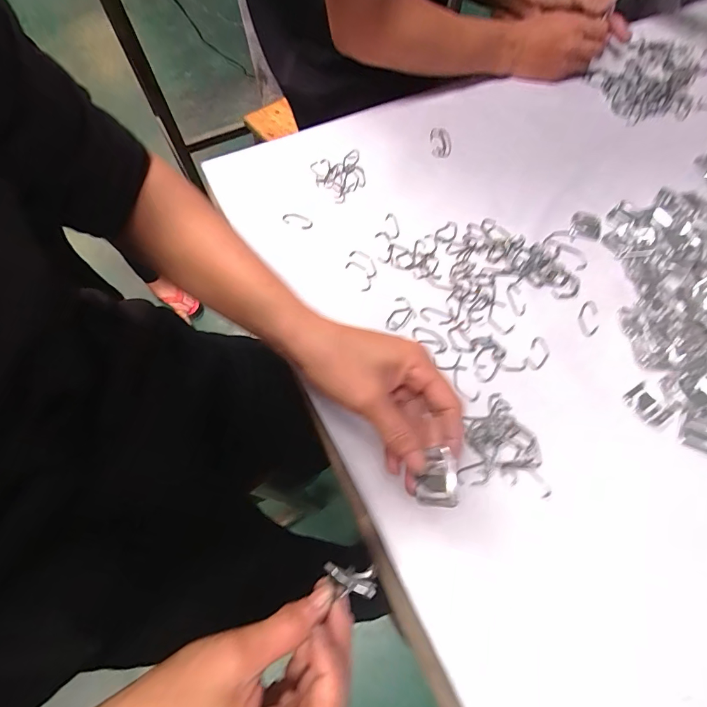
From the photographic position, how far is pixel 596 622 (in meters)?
0.265

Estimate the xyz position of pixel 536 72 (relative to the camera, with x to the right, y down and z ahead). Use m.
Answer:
(0.254, -0.391, 0.525)

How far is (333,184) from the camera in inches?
17.91

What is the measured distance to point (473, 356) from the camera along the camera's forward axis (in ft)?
1.160

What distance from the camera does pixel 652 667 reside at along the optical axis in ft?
0.821

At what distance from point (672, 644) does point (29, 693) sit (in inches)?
16.04

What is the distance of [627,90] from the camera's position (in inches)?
20.51

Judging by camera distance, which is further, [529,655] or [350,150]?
[350,150]

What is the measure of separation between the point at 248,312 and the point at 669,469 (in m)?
0.354

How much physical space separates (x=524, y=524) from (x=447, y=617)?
8.9 cm

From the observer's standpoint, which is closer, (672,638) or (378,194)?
(672,638)

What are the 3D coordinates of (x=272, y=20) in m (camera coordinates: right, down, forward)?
(-0.102, -0.419, 0.479)

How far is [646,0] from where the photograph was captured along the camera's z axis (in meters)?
0.726

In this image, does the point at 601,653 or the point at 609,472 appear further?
the point at 609,472

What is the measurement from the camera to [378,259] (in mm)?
399

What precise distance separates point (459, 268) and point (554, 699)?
350 millimetres

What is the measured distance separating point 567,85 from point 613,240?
292mm

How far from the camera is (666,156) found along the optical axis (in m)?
0.452

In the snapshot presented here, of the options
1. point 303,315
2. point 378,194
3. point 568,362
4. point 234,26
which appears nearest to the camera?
point 303,315

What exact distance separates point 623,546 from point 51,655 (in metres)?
0.388

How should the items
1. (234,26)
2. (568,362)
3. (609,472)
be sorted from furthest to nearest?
(234,26), (568,362), (609,472)

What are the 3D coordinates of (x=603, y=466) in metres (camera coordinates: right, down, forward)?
(0.202, 0.091, 0.303)

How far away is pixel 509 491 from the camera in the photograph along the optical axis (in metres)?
0.300
